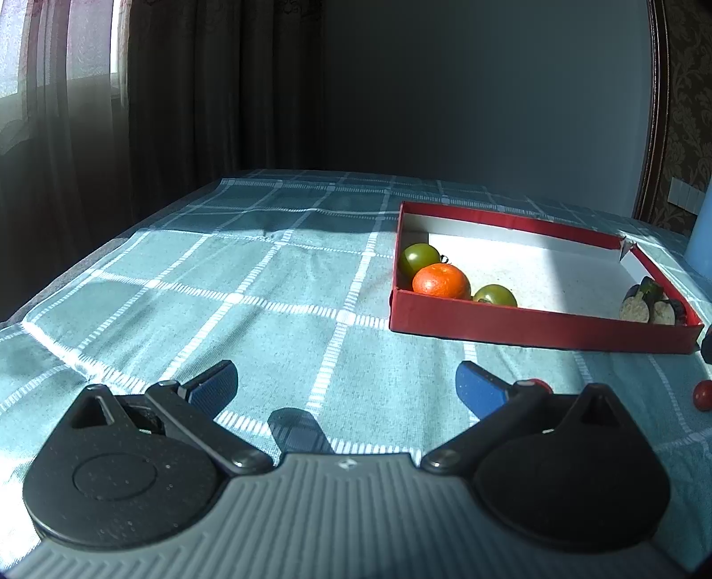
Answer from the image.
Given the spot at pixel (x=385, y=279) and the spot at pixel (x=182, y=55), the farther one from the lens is the spot at pixel (x=182, y=55).
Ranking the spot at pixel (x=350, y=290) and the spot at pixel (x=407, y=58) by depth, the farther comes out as the spot at pixel (x=407, y=58).
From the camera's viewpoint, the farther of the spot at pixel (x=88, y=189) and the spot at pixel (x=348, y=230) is the spot at pixel (x=88, y=189).
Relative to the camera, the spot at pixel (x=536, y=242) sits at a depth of 0.348 meters.
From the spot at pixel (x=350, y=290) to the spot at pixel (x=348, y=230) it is 0.124 meters.
